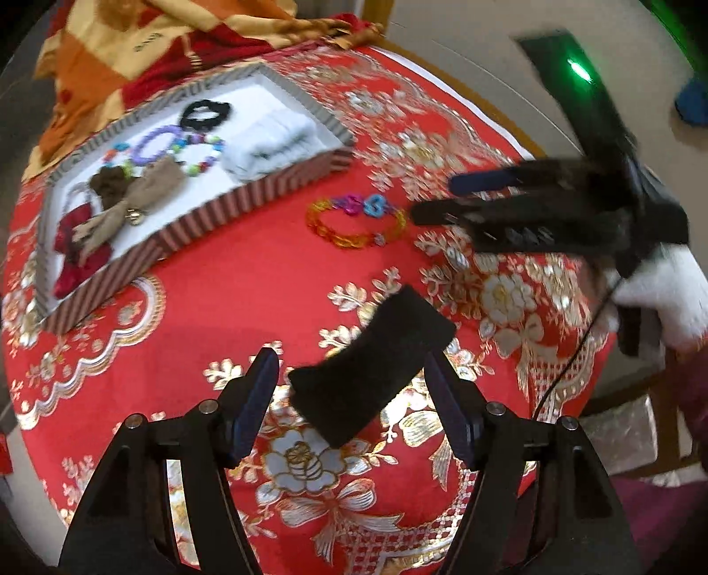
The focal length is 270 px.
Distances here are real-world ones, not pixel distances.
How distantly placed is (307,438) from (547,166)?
0.25m

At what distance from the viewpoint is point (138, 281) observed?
0.17 metres

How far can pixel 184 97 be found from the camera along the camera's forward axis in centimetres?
23.8

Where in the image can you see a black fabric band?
(372,367)

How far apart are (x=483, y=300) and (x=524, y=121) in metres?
0.60

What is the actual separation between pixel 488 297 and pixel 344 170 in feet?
0.58

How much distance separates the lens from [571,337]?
0.708ft

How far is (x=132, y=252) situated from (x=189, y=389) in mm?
106

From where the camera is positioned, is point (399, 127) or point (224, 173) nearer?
point (224, 173)

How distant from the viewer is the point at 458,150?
0.29 meters

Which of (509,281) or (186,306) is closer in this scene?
(186,306)

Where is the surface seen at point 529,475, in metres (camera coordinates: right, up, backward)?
(0.160, -0.167, -0.162)

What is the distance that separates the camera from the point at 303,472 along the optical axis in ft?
0.49

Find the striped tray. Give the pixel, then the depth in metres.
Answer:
[248, 199], 0.193 metres

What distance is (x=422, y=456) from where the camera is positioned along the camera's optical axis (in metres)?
0.16

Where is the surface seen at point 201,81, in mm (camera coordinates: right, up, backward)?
(-191, 266, -232)

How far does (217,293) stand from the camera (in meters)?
0.18

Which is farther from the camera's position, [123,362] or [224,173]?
[224,173]

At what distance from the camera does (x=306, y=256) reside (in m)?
0.20
